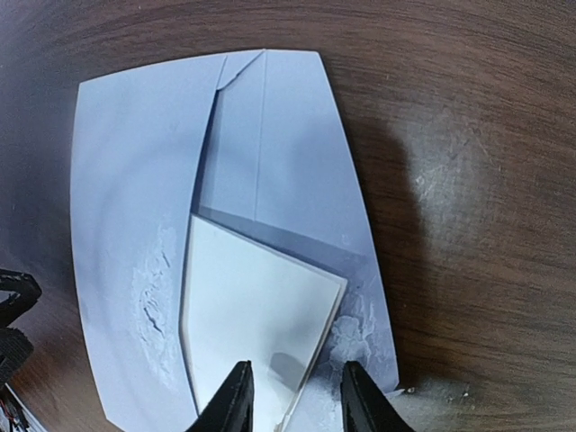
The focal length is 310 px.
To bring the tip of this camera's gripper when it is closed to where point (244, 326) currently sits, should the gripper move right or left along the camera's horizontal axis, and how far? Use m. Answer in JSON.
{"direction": "left", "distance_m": 0.019}

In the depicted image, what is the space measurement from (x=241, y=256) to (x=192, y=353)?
5.4 centimetres

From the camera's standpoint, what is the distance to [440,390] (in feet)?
0.30

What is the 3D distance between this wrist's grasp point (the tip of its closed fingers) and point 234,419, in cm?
3.0

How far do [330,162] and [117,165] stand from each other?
0.10 m

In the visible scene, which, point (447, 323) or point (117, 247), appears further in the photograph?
point (117, 247)

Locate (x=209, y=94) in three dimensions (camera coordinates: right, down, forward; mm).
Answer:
(-31, -45, 105)

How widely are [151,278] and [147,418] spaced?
0.10 metres

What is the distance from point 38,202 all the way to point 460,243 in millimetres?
232

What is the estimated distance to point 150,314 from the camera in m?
0.12

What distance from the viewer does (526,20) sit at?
7.0 cm

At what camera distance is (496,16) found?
74 millimetres

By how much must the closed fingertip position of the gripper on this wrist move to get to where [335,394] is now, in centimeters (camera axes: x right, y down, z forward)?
(1.4, 1.3, 0.8)

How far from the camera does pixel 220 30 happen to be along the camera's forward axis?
0.341ft

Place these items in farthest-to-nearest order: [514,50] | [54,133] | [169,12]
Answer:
[54,133], [169,12], [514,50]

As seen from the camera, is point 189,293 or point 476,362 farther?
point 189,293

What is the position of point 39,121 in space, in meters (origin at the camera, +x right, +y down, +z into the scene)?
(-0.169, -0.062, 0.149)

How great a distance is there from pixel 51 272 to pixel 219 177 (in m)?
0.15

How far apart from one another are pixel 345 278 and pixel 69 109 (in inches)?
6.72

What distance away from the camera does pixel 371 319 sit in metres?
0.10

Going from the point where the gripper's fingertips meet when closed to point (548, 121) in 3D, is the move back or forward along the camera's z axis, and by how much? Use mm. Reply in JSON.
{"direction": "back", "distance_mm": 19}

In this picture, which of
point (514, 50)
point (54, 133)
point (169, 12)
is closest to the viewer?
point (514, 50)

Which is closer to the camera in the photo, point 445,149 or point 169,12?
point 445,149

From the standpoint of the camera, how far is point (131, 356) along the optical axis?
13.3cm

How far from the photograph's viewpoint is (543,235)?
0.253 feet

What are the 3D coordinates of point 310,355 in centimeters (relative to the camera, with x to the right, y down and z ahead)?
(0.6, 5.0, 10.0)

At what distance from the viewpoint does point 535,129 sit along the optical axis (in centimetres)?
7.5
